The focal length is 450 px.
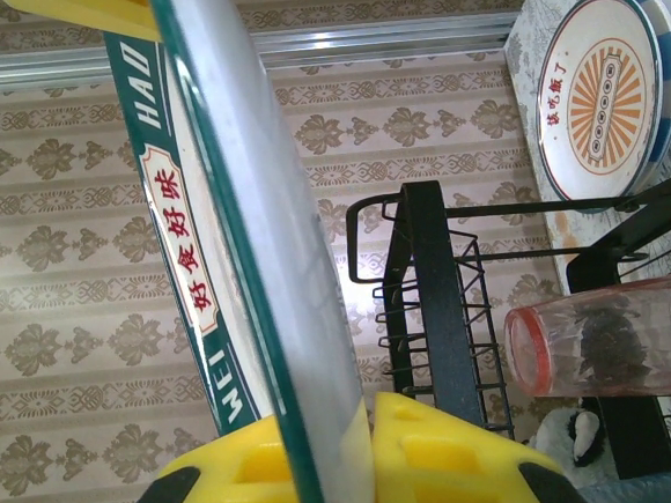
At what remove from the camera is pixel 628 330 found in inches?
11.26

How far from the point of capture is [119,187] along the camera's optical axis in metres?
0.672

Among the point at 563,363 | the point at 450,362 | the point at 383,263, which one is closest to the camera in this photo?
the point at 450,362

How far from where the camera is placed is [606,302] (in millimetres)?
293

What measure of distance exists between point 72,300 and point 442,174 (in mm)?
552

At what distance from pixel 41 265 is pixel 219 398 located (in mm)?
577

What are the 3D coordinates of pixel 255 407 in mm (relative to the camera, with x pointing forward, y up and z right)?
(188, -65, -33)

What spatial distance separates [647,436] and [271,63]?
67.2 cm

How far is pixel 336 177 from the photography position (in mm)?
667

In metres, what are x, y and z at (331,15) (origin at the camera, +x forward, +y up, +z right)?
(0.670, 0.353, -0.006)

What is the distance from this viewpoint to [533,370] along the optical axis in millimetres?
282

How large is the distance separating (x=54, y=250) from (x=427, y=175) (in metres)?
0.546

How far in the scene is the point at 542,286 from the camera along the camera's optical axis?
609 millimetres

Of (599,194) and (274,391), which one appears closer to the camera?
(274,391)

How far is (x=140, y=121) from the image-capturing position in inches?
7.02

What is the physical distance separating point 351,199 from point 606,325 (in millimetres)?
421

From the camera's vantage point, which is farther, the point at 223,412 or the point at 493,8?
the point at 493,8

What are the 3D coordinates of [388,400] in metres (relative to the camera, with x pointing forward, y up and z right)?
(0.086, -0.028, 0.010)

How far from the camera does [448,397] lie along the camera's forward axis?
18.1 centimetres

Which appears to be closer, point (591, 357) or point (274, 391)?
point (274, 391)

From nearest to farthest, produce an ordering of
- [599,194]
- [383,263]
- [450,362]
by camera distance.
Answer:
1. [450,362]
2. [599,194]
3. [383,263]

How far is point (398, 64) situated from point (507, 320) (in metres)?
0.534

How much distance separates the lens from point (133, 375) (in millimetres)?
596
